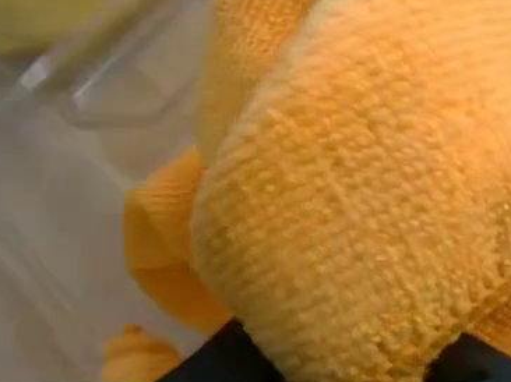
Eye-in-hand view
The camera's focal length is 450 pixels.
- If the end effector should aim straight at the orange towel near 420,204, what in-plane move is needed?
- 0.9 cm right; 3.4 cm up
